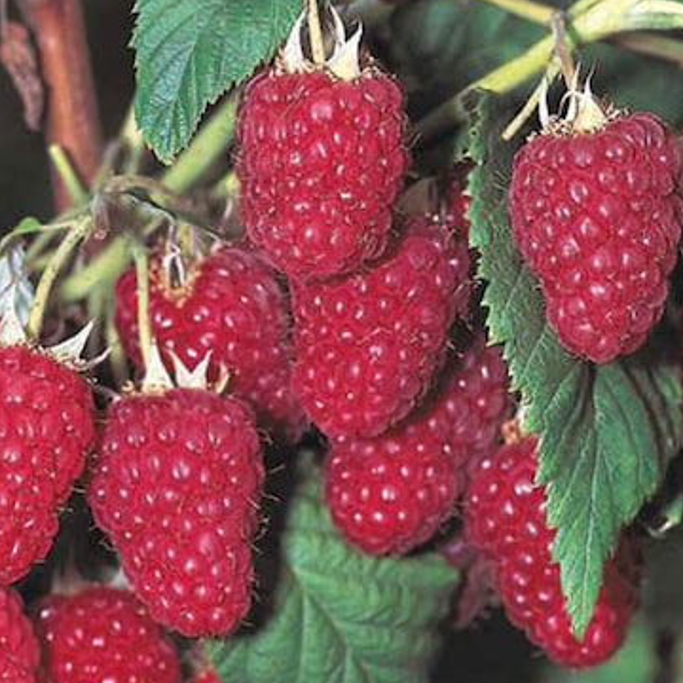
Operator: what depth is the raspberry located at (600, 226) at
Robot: 30.1 cm
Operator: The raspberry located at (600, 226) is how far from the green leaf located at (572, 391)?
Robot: 2.7 cm
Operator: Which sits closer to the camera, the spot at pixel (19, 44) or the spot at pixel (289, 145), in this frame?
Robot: the spot at pixel (289, 145)
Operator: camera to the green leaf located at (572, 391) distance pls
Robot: 32.1 cm
